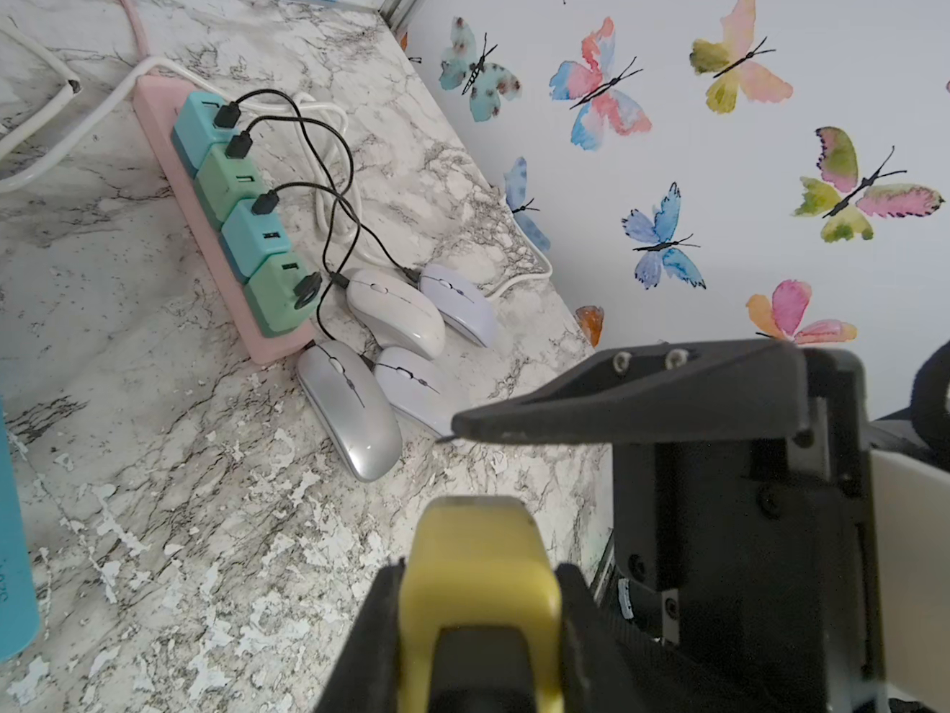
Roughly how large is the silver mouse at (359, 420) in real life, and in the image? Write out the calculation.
Real span ≈ 11.0 cm
Edges: (316, 343), (388, 470)
Apparent span = sqrt((388 - 316)^2 + (470 - 343)^2) = 146 px
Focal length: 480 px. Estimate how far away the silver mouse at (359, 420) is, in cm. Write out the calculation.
Depth = focal length * real span / apparent span = 480 * 11.0 / 146 = 36.2 cm
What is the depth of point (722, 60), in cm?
58.7
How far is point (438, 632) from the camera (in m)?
0.07
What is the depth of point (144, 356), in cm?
31.6
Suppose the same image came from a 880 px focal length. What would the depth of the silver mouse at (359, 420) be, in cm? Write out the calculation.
Depth = focal length * real span / apparent span = 880 * 11.0 / 146 = 66.3 cm
